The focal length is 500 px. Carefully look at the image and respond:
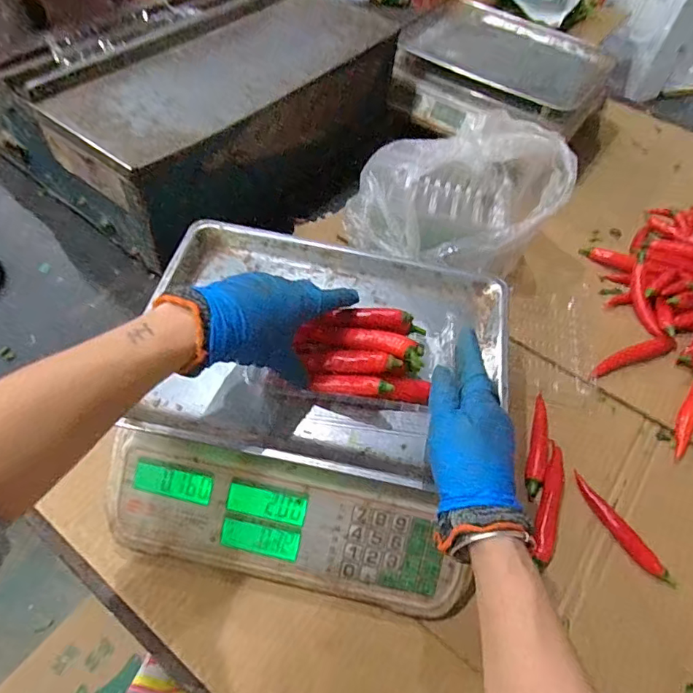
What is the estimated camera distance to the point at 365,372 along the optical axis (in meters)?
0.43

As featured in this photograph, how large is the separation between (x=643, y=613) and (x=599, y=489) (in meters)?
0.12

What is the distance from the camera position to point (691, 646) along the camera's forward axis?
45.2cm

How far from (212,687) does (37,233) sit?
0.58m

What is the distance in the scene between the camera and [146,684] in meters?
0.45

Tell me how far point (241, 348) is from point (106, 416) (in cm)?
9.6

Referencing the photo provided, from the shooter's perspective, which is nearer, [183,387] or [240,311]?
[240,311]

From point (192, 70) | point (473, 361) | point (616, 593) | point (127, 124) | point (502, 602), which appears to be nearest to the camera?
point (502, 602)

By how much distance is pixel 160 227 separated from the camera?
56.8cm

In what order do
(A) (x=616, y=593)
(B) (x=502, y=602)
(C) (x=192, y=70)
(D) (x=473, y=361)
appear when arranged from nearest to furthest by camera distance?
(B) (x=502, y=602) → (D) (x=473, y=361) → (A) (x=616, y=593) → (C) (x=192, y=70)

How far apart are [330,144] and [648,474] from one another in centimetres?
59.2

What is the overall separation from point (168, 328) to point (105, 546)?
0.26 metres

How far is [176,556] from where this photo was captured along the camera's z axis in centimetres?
44.2

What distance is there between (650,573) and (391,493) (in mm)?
276

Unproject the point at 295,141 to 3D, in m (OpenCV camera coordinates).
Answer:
(-0.069, -0.279, 0.680)

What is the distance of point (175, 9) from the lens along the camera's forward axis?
0.70 m

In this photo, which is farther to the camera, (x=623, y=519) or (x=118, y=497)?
(x=623, y=519)

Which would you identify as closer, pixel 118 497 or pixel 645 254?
pixel 118 497

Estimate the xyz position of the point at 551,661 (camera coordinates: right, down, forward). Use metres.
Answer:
(0.117, 0.180, 0.286)

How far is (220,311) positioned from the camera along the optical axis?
1.096ft

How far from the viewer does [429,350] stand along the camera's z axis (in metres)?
0.48

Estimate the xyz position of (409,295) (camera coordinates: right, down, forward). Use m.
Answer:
(0.066, -0.054, 0.524)

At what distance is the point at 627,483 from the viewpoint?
0.54 m
